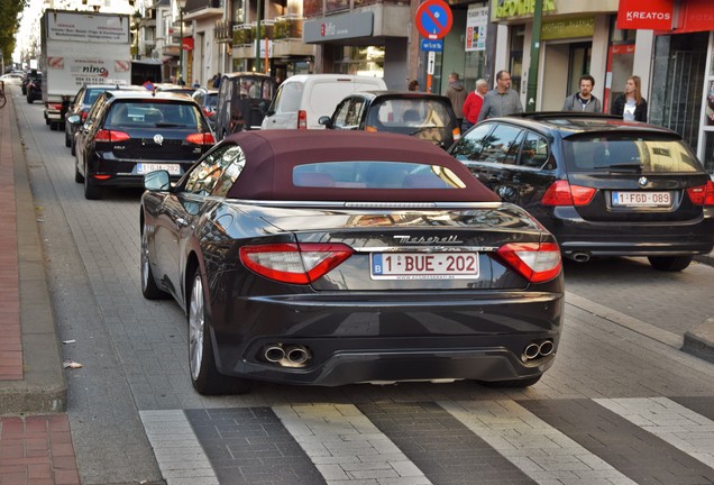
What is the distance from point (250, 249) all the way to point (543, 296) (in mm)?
1451

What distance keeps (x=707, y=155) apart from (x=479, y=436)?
15.6 m

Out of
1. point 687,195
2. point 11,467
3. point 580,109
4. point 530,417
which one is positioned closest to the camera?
point 11,467

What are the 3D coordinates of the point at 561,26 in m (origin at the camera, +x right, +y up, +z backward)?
(4.57, 4.82, -25.27)

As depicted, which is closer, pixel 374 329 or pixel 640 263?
pixel 374 329

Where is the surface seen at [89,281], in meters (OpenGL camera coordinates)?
(-2.24, -0.32, -9.46)

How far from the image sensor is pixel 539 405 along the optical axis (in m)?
6.09

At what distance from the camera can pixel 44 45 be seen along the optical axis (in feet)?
125

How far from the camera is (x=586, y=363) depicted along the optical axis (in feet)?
23.5

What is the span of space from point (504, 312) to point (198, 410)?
1.63 meters

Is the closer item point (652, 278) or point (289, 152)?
point (289, 152)

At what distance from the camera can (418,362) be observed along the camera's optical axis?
17.4ft

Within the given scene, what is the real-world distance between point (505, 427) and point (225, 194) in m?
1.98

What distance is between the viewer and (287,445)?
524cm

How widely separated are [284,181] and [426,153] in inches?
39.5

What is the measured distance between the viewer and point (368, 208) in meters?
5.64

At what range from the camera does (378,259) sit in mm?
5277

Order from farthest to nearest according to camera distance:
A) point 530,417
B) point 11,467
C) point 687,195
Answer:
1. point 687,195
2. point 530,417
3. point 11,467

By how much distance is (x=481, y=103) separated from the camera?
63.8ft

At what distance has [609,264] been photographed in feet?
39.0

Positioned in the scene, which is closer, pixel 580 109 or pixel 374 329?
pixel 374 329

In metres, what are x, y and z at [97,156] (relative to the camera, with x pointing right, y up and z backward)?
(-3.59, 1.19, -15.66)

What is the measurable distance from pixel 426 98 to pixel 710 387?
10.1 meters
